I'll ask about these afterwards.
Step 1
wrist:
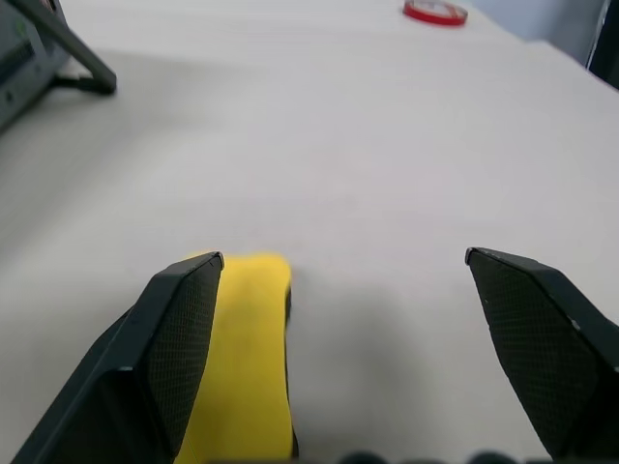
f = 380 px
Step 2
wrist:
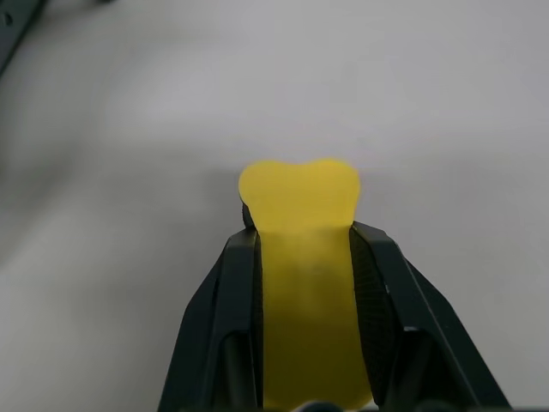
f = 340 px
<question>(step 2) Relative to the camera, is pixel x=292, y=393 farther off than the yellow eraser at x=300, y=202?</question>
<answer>No</answer>
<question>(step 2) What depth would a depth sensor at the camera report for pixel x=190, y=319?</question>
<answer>Approx. 2.5 inches</answer>
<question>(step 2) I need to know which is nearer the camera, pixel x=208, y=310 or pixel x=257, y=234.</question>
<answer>Pixel x=208, y=310</answer>
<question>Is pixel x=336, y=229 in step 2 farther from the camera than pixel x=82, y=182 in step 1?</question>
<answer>No</answer>
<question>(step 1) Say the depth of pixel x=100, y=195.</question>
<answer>Approx. 6.5 inches</answer>
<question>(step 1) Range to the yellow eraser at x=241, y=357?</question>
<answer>Approx. 4.3 inches</answer>
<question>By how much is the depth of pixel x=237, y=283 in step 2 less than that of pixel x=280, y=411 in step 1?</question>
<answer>1.3 inches</answer>
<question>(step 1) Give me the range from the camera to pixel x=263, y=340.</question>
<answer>Approx. 4.5 inches</answer>
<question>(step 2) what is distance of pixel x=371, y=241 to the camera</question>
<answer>Approx. 3.1 inches</answer>
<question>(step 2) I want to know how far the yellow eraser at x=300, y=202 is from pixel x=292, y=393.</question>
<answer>Approx. 1.9 inches</answer>
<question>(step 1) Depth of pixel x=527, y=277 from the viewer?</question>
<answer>Approx. 3.0 inches</answer>
